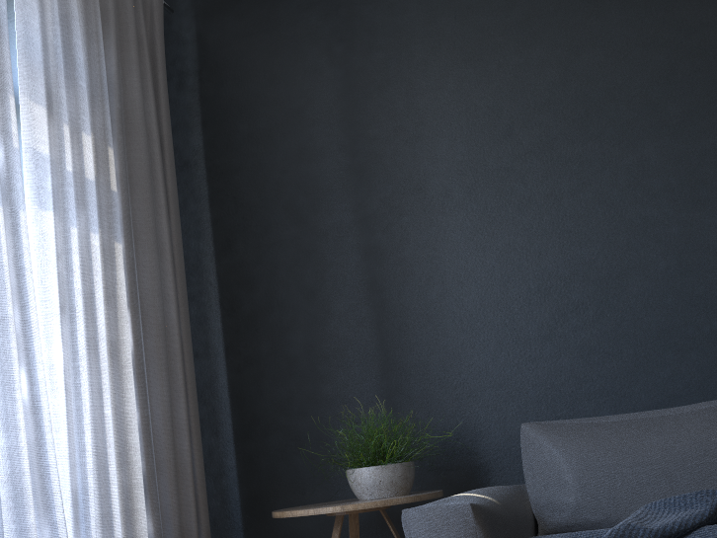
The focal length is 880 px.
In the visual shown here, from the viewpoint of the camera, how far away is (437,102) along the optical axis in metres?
3.57

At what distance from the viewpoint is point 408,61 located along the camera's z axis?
364 centimetres

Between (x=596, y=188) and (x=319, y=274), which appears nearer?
(x=596, y=188)

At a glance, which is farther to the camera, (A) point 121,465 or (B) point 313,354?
(B) point 313,354

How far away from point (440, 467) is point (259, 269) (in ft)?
3.67

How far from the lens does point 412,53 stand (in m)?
3.64

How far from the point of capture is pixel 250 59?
3.88 metres

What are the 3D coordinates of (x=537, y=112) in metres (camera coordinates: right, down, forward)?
(0.69, -0.60, 3.43)

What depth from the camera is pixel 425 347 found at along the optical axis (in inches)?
134

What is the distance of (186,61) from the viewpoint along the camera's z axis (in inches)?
157

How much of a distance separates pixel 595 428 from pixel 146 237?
172cm

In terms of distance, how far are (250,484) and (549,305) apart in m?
1.40

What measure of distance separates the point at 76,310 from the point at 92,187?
470 mm

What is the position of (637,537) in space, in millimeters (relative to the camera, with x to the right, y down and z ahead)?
(719, 692, 2247)

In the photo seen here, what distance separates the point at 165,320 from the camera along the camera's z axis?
10.7 feet

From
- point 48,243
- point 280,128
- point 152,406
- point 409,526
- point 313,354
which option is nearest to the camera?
point 409,526

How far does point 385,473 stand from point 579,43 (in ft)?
5.91

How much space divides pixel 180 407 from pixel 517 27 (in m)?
1.97

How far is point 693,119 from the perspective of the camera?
3242 mm

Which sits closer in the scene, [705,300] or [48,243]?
[48,243]

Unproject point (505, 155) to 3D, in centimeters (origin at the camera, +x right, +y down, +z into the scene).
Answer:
(57, -44, 344)

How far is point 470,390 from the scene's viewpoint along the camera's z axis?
131 inches

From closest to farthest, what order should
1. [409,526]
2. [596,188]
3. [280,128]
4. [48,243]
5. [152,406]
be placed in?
[409,526] → [48,243] → [152,406] → [596,188] → [280,128]
